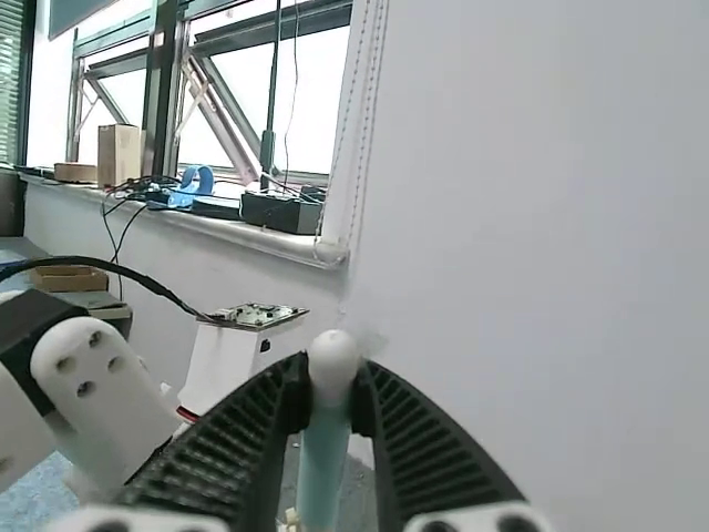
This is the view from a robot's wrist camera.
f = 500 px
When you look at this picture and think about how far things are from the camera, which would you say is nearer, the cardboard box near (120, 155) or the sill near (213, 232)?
the sill
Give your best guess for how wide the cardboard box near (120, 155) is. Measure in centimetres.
~10.1 cm
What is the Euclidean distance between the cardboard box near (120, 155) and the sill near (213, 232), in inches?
~20.2 in
